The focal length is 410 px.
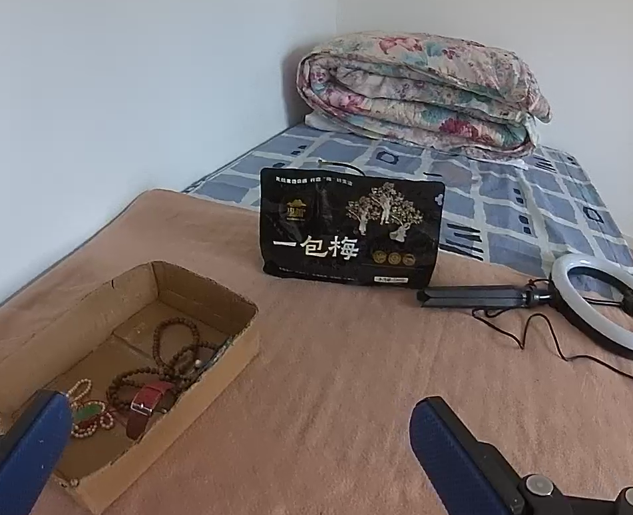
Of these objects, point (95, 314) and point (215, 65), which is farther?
point (215, 65)

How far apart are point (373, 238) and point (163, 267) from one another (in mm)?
265

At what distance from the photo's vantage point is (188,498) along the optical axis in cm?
28.6

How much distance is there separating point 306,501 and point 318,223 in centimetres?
33.3

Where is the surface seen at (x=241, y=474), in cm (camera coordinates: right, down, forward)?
(-5.8, 18.6, 31.2)

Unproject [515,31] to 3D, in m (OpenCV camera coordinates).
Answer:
(0.779, -0.822, 1.228)

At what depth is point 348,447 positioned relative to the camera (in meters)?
0.347

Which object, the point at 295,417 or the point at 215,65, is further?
the point at 215,65

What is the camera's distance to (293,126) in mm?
1301

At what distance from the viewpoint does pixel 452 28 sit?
1309 millimetres

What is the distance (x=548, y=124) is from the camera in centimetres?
134.7

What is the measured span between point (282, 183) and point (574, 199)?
2.912ft

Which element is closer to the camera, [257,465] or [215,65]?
[257,465]

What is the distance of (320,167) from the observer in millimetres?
951

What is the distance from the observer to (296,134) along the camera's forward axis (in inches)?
46.03

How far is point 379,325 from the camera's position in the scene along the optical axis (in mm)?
492

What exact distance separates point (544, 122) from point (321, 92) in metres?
0.663

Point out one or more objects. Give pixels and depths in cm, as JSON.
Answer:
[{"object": "black snack bag", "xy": [354, 231], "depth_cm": 52.6}, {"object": "folded tripod", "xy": [480, 297], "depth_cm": 51.5}, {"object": "open cardboard box", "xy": [221, 371], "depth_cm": 36.0}, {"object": "red-strapped watch", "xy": [146, 401], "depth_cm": 30.0}, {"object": "green pendant", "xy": [91, 414], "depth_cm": 32.1}]
